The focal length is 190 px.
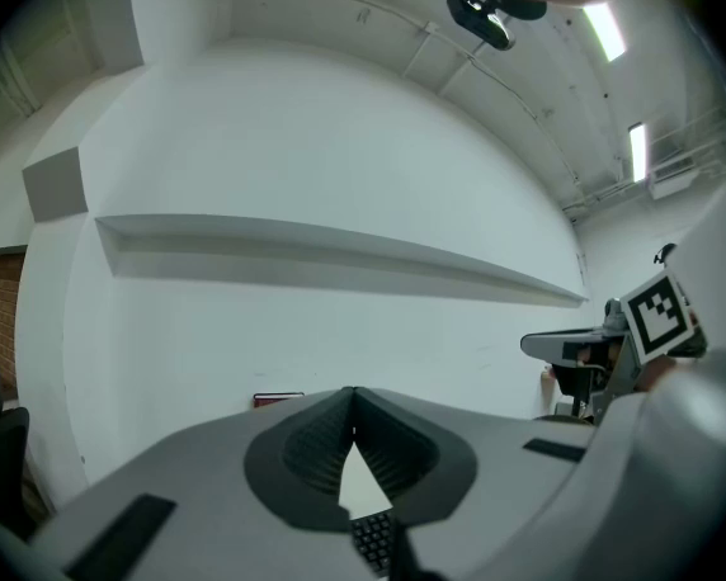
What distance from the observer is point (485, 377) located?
0.902 meters

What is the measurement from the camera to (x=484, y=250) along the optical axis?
2.659 ft

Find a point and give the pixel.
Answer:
(352, 405)

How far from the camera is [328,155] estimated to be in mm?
575

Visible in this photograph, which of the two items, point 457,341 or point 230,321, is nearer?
point 230,321

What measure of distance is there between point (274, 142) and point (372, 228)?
0.446 m

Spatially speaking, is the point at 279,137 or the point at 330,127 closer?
the point at 279,137

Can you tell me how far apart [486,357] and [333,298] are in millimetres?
889

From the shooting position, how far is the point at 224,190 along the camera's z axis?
0.421 m

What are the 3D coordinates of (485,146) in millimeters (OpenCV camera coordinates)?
(1001, -1150, 1194)

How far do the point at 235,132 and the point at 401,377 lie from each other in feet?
3.542

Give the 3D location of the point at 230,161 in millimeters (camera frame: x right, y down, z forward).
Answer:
(-394, -394, 437)

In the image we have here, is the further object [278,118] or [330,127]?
[330,127]

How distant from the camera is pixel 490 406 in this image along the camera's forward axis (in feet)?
2.927

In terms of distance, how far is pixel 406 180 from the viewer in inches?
27.34

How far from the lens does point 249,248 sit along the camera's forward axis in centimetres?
57.7

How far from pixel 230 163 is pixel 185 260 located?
34.8cm

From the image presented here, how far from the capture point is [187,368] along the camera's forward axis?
43.3 centimetres
